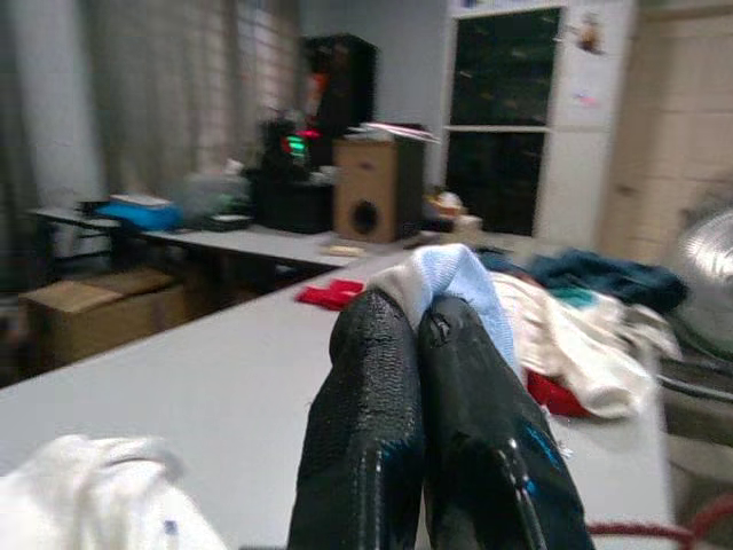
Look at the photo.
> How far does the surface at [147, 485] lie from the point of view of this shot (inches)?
14
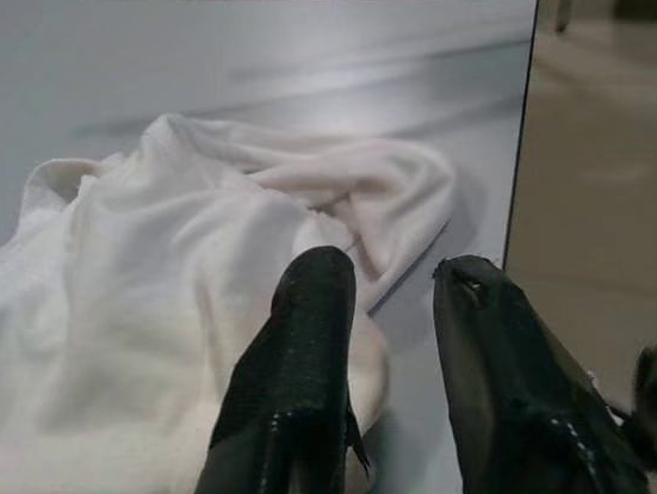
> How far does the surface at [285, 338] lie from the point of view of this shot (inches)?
3
